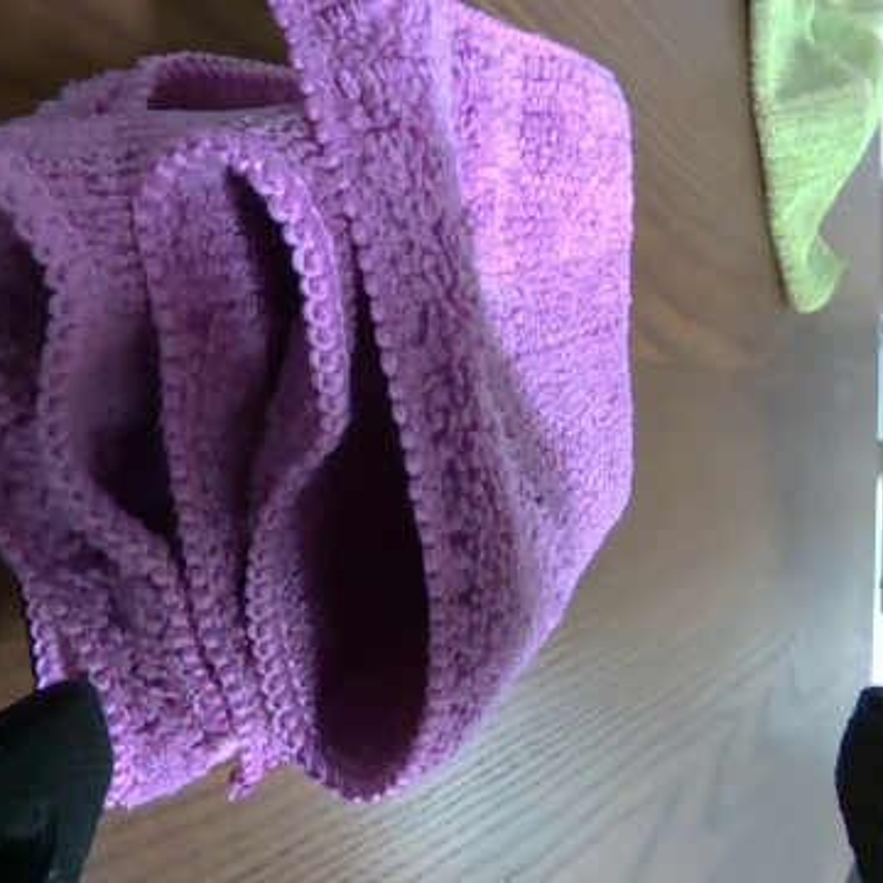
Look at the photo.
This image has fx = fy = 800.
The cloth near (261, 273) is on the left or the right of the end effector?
left
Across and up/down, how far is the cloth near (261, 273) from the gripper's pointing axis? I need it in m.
left: 0.023m and up: 0.050m
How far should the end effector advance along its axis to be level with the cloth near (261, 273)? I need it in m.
0.019m
